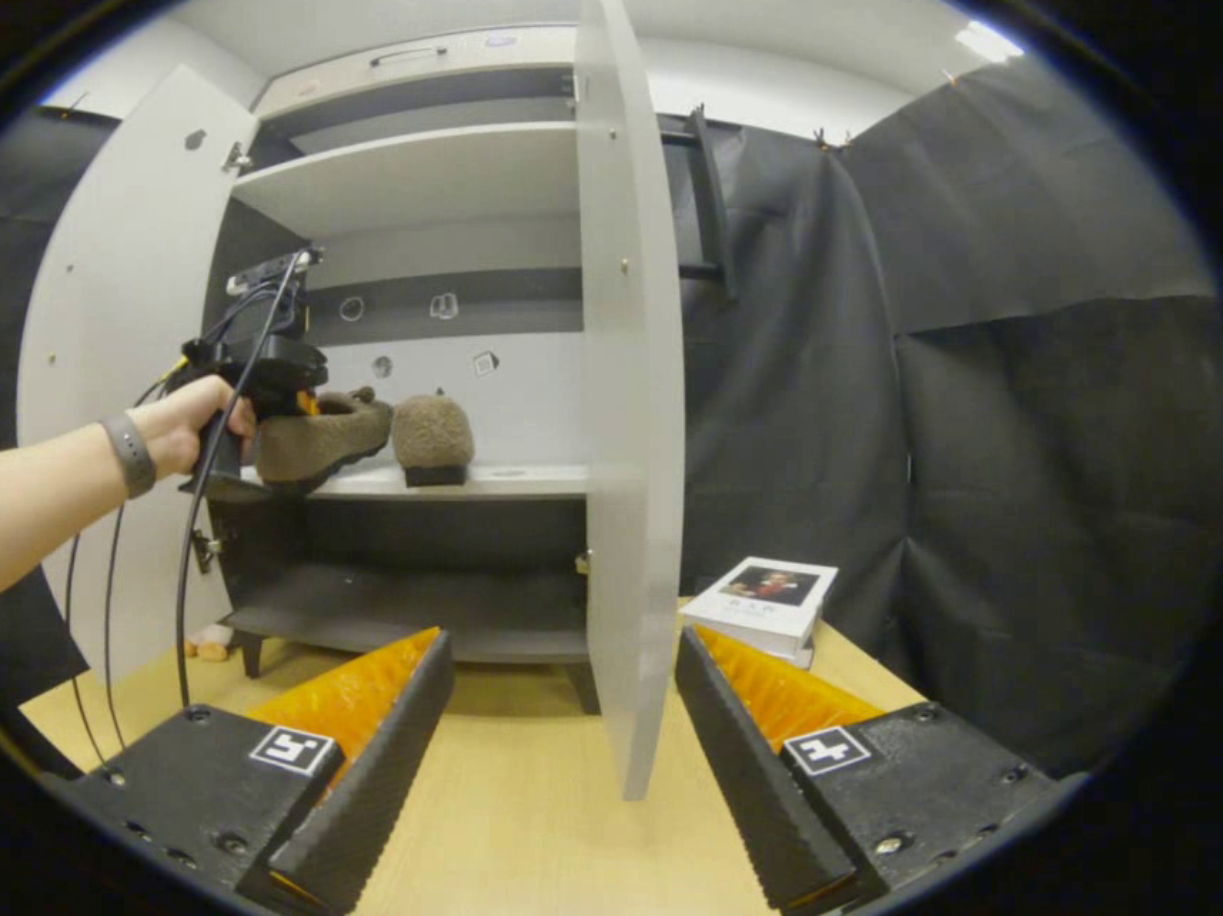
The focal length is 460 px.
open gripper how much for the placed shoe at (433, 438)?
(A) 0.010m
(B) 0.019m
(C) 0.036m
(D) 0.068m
D
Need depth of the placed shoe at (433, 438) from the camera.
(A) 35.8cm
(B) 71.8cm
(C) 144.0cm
A
